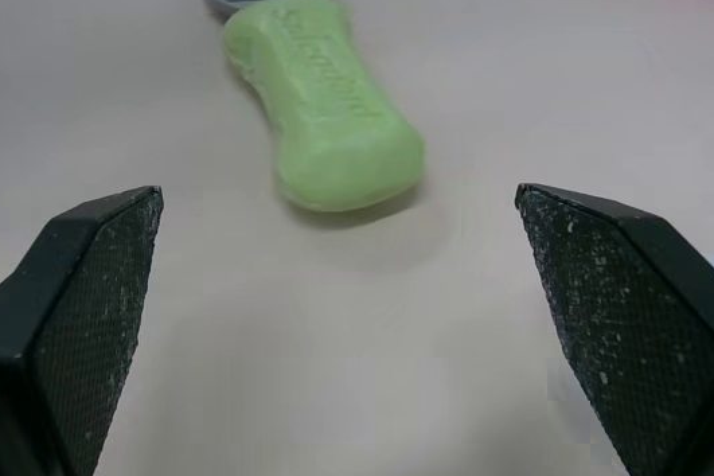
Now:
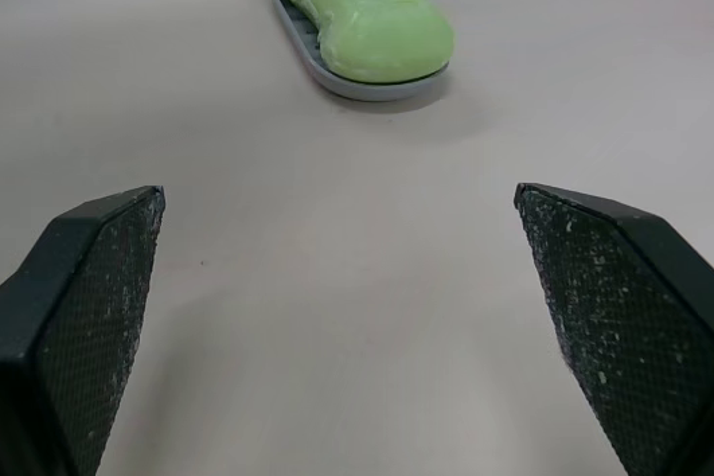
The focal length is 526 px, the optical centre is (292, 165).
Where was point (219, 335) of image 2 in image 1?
[74, 197]
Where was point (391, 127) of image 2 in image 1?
hidden
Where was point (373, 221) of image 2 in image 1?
[224, 122]
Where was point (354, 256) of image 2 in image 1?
[199, 148]
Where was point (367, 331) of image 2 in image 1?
[190, 204]
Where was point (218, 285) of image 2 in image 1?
[83, 161]
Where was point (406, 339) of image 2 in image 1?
[218, 212]
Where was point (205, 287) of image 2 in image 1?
[72, 161]
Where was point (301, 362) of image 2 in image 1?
hidden
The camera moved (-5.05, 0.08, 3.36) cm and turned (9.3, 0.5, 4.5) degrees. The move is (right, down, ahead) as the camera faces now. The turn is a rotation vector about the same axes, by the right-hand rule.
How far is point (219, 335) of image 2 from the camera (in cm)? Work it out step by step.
In image 1: (74, 197)
Lens distortion: small
Without the rotation = (74, 197) rotated by (-9.3, -0.5, -4.5) degrees = (69, 302)
Parallax in x = 69 − 219 = -150 px
Pixels from centre = 69 − 292 = -223 px
Depth = (focal length × move right − pixels from centre × move ahead) / parallax = (526 × (-5.05) − (-223) × 3.36) / (-150) = (-2656.3 − (-749.28)) / (-150) = -1907.02 / (-150) = 12.7 cm
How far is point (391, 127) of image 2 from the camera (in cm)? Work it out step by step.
In image 1: hidden, so can't triangulate
Depth ≈ 19.4 cm
